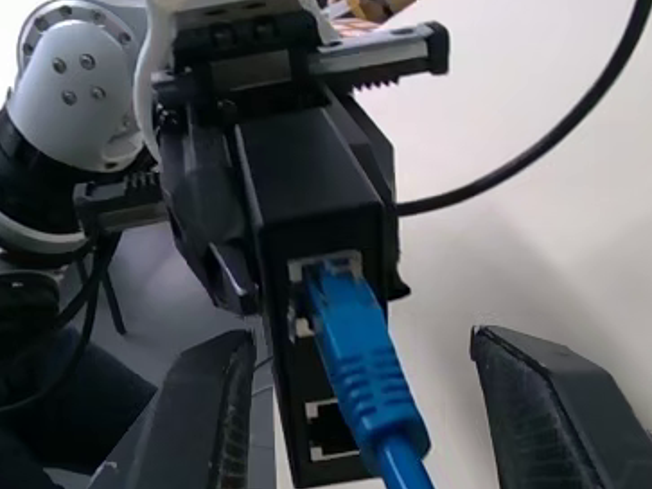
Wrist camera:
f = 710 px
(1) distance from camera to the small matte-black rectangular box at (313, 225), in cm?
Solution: approximately 11.3 cm
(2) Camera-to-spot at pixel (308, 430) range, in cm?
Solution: approximately 12.8 cm
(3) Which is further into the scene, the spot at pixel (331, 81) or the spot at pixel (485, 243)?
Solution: the spot at pixel (485, 243)
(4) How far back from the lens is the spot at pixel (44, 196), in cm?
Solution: approximately 29.0 cm
